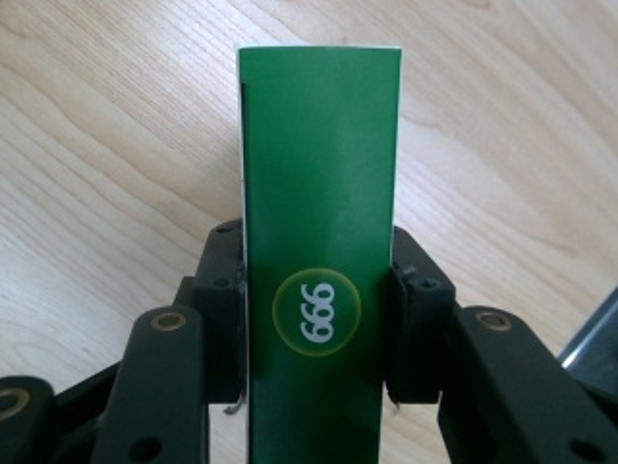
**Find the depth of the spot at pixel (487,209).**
239 millimeters, roughly.

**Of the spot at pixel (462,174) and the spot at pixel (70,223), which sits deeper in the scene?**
The spot at pixel (462,174).

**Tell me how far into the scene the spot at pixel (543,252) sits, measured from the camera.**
251 millimeters, roughly.

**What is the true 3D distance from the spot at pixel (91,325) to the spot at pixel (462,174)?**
They're about 211 millimeters apart.

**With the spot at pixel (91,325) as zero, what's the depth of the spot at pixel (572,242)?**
46 millimeters behind.

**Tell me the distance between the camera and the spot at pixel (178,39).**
Close to 193 millimeters.

